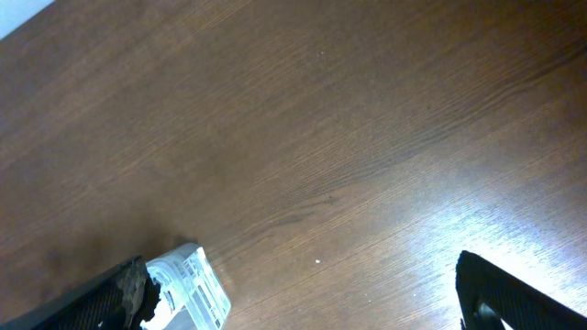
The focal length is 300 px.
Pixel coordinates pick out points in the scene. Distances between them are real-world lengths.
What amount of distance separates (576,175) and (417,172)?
0.624ft

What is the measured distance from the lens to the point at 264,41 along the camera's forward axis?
384 mm

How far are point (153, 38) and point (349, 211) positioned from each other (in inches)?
13.67

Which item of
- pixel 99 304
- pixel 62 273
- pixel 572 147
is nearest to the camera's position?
pixel 99 304

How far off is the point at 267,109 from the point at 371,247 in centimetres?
22.5

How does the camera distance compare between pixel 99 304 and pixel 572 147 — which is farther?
pixel 572 147

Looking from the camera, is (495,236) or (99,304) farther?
(495,236)

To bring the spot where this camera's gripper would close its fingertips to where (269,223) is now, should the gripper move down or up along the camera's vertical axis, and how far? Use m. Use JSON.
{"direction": "down", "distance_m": 0.044}

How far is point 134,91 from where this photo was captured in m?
0.402

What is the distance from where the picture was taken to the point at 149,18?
395 mm

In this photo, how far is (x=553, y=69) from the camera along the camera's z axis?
14.07 inches

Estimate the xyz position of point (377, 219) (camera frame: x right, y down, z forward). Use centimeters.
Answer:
(11.2, 7.2, 38.5)

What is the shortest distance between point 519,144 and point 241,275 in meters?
0.394

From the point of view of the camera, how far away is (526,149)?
36.5 cm

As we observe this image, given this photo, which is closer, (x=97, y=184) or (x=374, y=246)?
(x=374, y=246)

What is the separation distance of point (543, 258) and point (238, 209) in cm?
39.3

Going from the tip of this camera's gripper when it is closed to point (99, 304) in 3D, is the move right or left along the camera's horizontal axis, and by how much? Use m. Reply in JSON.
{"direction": "left", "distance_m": 0.043}

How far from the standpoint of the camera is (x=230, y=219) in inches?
15.78

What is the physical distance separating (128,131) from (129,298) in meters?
0.383

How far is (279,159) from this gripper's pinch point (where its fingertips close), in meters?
0.299

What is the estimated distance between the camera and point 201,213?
0.404 m

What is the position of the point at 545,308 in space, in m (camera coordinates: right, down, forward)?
(0.053, 0.030, 0.062)

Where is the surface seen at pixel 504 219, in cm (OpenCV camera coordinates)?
(27.0, 7.0, 37.2)

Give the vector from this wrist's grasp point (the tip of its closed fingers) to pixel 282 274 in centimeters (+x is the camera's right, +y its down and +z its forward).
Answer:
(-1.2, 11.4, 30.5)

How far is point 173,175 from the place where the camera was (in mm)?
404

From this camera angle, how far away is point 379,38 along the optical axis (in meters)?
0.372

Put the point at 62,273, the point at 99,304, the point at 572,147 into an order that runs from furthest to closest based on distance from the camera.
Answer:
the point at 62,273 > the point at 572,147 > the point at 99,304
